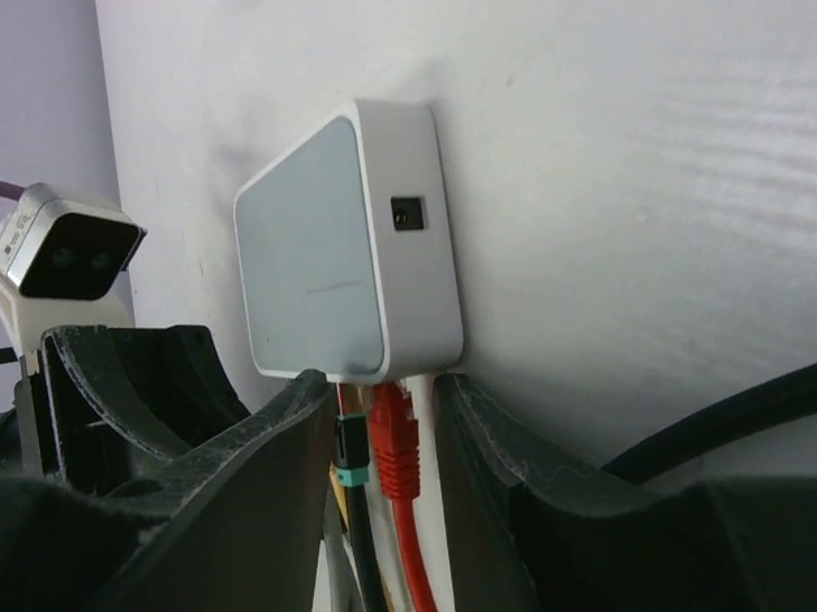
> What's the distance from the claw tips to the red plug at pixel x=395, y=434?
0.6 inches.
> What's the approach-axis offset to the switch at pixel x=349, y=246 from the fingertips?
0.8 inches.
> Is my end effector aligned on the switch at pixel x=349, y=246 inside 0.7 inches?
No.
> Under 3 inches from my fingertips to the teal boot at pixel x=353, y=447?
Yes.
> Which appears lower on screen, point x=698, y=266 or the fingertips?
The fingertips.
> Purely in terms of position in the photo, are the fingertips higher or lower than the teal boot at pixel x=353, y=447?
Higher.
